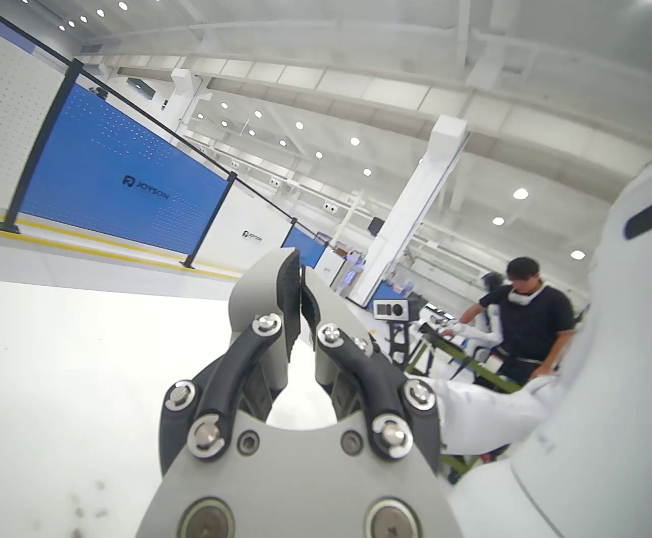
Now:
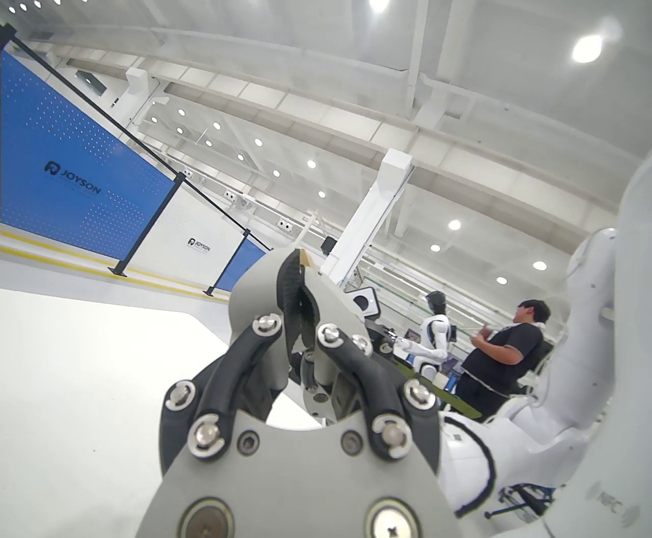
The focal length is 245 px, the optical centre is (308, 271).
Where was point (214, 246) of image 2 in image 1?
[265, 236]
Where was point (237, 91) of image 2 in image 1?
[276, 77]
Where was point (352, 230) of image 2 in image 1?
[401, 208]
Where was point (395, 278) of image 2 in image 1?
[451, 256]
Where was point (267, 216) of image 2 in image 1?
[312, 200]
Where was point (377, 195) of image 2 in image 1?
[428, 168]
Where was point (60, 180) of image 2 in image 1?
[135, 190]
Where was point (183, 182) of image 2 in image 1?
[235, 180]
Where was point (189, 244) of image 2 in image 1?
[243, 236]
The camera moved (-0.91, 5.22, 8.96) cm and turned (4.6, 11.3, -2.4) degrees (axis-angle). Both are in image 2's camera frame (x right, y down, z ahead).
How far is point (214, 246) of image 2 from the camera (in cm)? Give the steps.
Same point in image 1: (265, 236)
Lens distortion: small
With the camera's turn undone = (265, 236) rotated by (-4.6, -11.3, 2.4) degrees = (215, 252)
Parallax in y = 252 - 246 = 6 px, too small to triangulate
Estimated depth ≈ 326.5 cm
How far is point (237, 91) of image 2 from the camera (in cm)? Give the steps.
Same point in image 1: (276, 77)
Lens distortion: too large to triangulate
Estimated depth ≈ 474.1 cm
